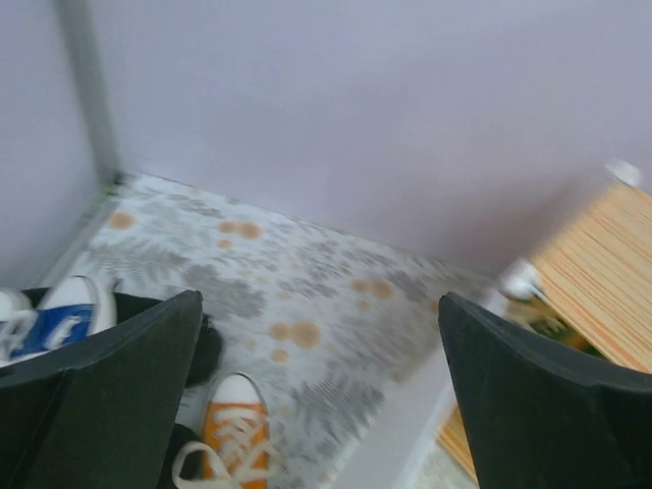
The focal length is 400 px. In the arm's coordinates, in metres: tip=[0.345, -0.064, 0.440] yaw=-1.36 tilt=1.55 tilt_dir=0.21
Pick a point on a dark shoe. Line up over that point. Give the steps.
Dark shoe: at (205, 351)
Spot straight below the gripper: (229, 468)
Offset right in the image ~ -0.049 m
Offset up in the image ~ 0.129 m
Image right, in the arm's axes = (cos(yaw), sin(yaw)) = (cos(-1.36), sin(-1.36)) = (0.209, -0.978)
Image up, in the arm's axes = (-sin(yaw), cos(yaw)) = (0.978, 0.209)
Move = offset right * image right + offset up * image up = -0.049 * (0.209, -0.978) + 0.129 * (0.978, 0.209) = (0.116, 0.075) m
Goal = tip + move = (0.345, -0.064) + (0.116, 0.075) = (0.461, 0.011) m
Length of the move = sqrt(0.116**2 + 0.075**2) = 0.138 m
Lined up before moving (within 0.02 m)? 0.138 >= 0.02, so no
